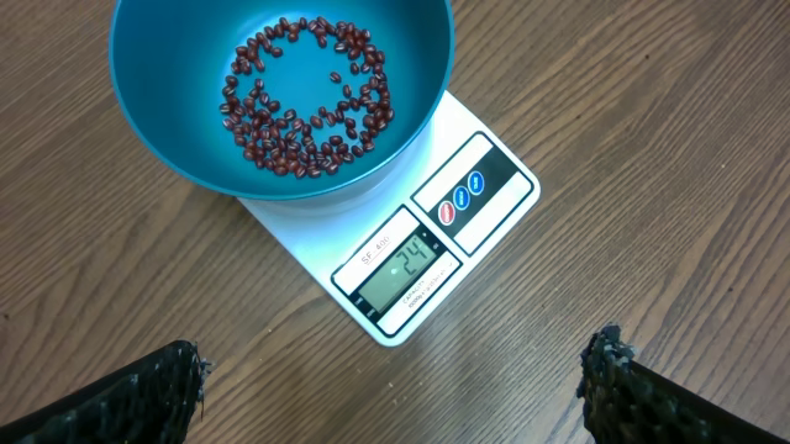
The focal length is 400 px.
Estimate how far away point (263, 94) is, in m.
0.25
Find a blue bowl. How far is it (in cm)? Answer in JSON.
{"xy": [177, 37], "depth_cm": 22.9}
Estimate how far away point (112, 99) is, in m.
0.30
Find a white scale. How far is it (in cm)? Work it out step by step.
Position in the image: (393, 236)
Endpoints: (315, 277), (475, 117)
Size in pixels = √((475 − 315)² + (277 − 117)²) = 226 px
Physical size ≈ 15.1 cm
Depth = focal length × physical size / size in pixels = 400 × 15.1 / 226 = 26.7 cm
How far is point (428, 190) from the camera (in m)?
0.27
